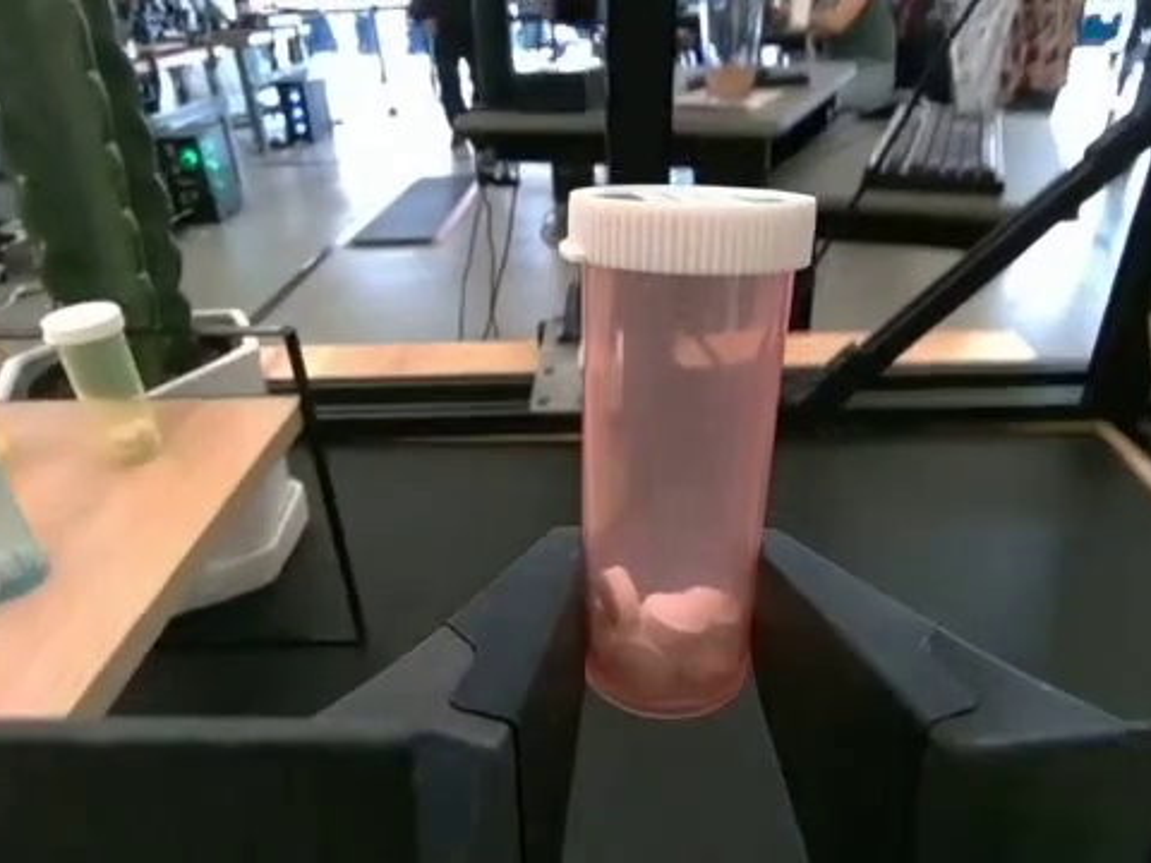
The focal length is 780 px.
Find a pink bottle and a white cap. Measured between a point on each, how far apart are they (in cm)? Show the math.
Pink bottle: at (689, 252), depth ~ 7.7 cm
White cap: at (646, 228), depth ~ 7.7 cm
Difference in the image plane ~ 0.5 cm
Depth difference = 7.7 - 7.7 = 0.0 cm
Total distance = sqrt(difference in the image plane**2 + depth difference**2) = sqrt(0.5**2 + 0.0**2) = 0.5 cm
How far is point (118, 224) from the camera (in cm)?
37.7
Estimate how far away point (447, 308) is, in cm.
299.8
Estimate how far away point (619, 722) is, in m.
0.37
